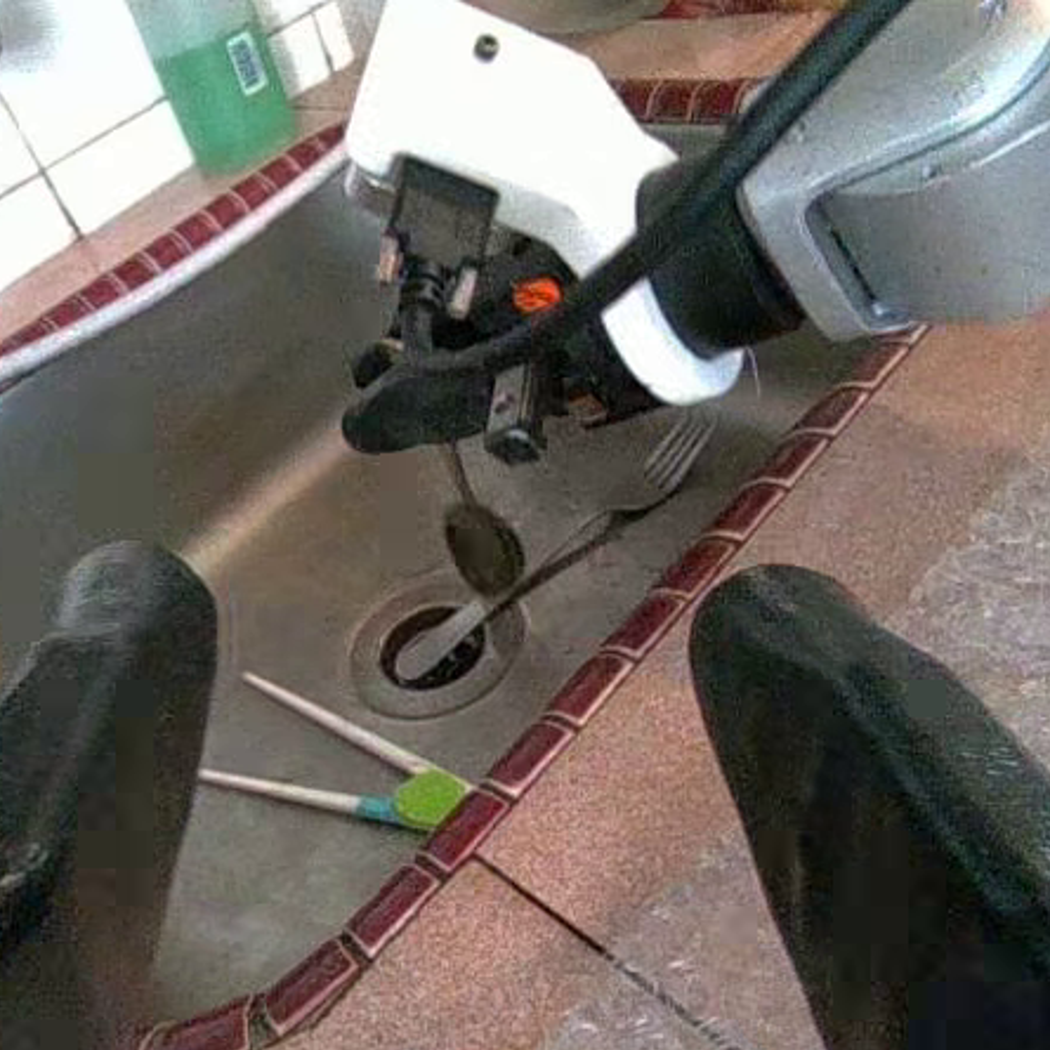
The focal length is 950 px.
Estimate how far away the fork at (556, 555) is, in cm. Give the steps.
Real span: about 19.9 cm
Edges: (407, 680), (713, 425)
Span in pixels = sqrt((713 - 407)^2 + (680 - 425)^2) = 398 px
Depth = focal length * real span / span in pixels = 950 * 19.9 / 398 = 47.5 cm
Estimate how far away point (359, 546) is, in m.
0.503
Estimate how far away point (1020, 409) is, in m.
0.210
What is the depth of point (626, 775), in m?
0.179
